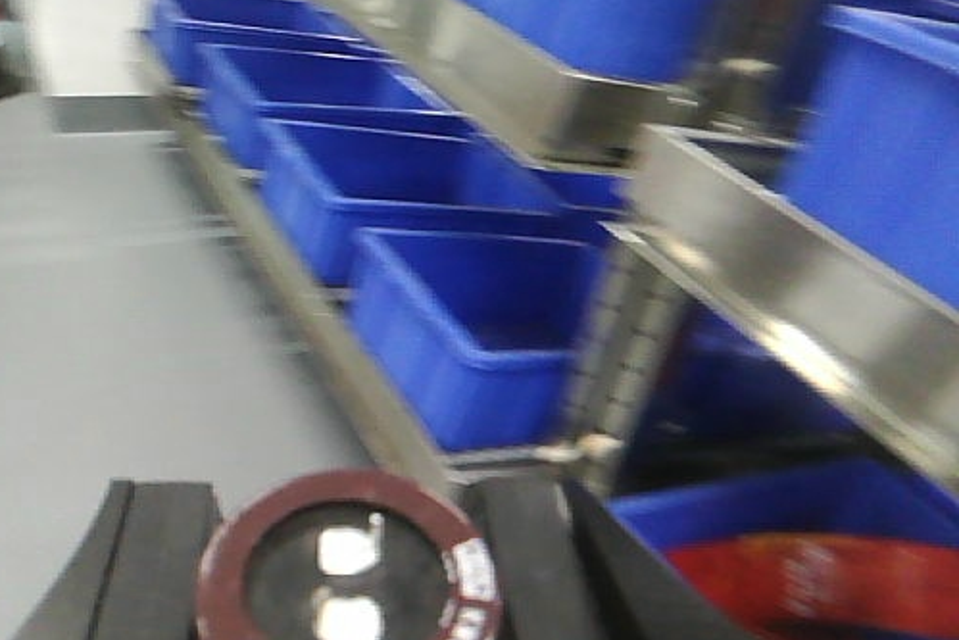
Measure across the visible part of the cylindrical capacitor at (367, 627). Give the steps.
True size: about 3.0 cm
Edges: (198, 627), (498, 627)
Size in the image = 498 - 198 = 300 px
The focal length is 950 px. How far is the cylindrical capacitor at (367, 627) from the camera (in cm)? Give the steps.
Distance = focal length * true size / size in the image = 950 * 3.0 / 300 = 9.5 cm
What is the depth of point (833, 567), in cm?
93.5
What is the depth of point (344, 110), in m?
1.82
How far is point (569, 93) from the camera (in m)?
0.94
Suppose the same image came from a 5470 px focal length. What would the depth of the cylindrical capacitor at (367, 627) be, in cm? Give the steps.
Distance = focal length * true size / size in the image = 5470 * 3.0 / 300 = 54.7 cm
